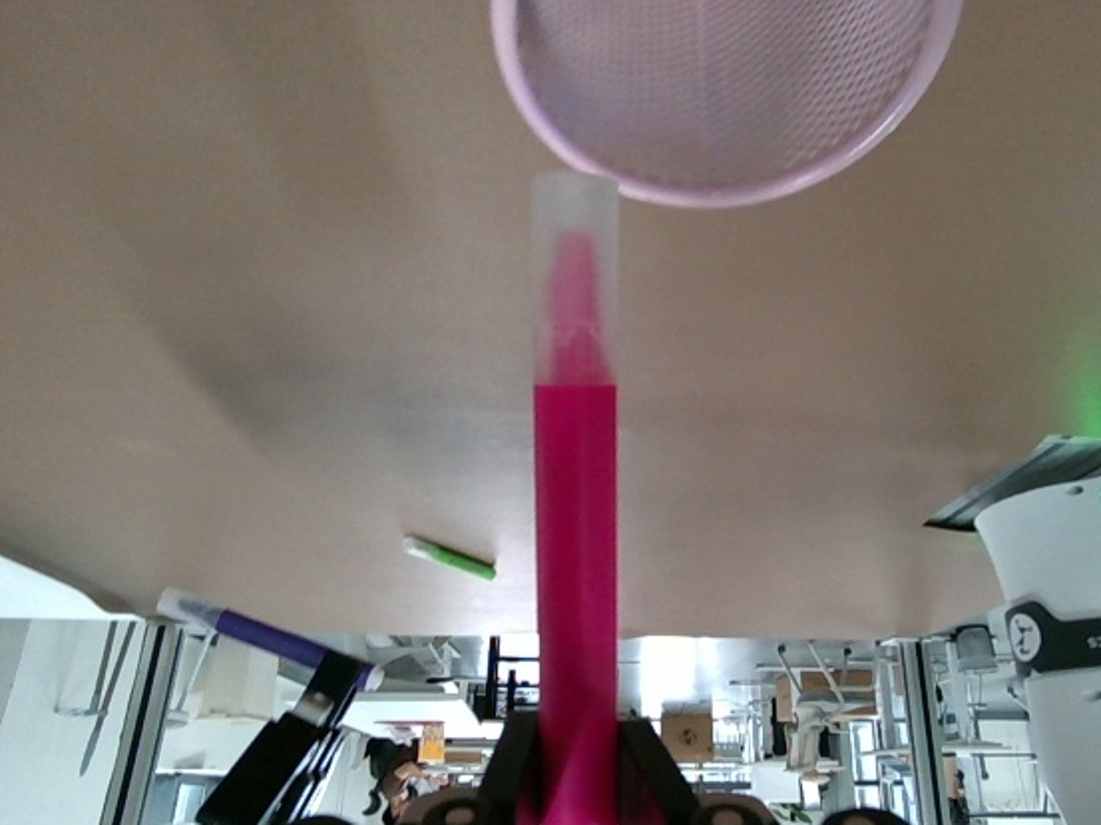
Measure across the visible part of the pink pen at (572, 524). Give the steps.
Physical span ≈ 1.5 cm
Endpoints: (538, 524), (616, 524)
Span in the image = 616 − 538 = 78 px
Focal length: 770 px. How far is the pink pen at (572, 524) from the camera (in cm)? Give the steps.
Distance from the camera = focal length × physical span ÷ span in the image = 770 × 1.5 ÷ 78 = 14.8 cm
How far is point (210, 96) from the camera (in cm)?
27.4
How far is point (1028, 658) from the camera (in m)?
0.59
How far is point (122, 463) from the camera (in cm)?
58.2
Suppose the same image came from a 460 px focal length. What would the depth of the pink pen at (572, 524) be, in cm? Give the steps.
Distance from the camera = focal length × physical span ÷ span in the image = 460 × 1.5 ÷ 78 = 8.8 cm
